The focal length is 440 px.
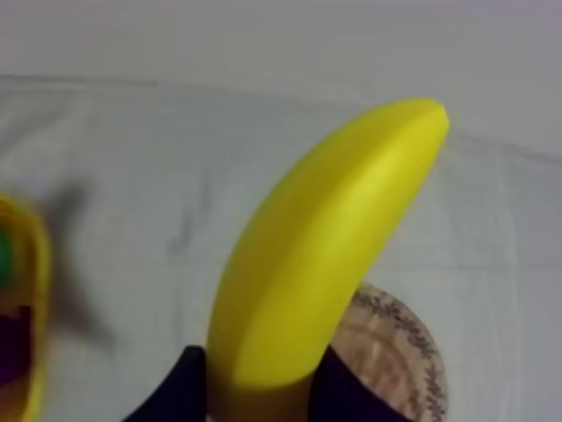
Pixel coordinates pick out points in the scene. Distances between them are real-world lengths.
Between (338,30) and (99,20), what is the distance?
259 mm

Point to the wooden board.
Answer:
(404, 347)

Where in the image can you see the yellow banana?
[319,258]

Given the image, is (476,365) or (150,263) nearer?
(150,263)

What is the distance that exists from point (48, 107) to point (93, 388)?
0.35 meters

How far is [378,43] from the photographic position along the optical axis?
0.46m

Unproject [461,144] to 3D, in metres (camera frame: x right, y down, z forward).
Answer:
(0.297, -0.109, 0.663)

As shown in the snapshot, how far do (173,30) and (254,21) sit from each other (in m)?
0.09

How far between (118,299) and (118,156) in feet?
0.56

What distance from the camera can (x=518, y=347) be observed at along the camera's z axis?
58.4cm

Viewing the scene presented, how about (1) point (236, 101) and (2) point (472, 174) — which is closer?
(1) point (236, 101)

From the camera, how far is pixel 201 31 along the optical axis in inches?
17.26

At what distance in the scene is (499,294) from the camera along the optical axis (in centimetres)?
60.9

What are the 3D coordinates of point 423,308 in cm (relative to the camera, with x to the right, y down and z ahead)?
(19.8, 13.3, 56.8)

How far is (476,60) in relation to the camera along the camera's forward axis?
48.0 cm

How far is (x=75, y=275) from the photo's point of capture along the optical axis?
1.451ft

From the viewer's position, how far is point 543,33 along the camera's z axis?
41.7 centimetres

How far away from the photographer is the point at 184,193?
0.51m

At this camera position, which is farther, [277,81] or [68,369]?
[277,81]
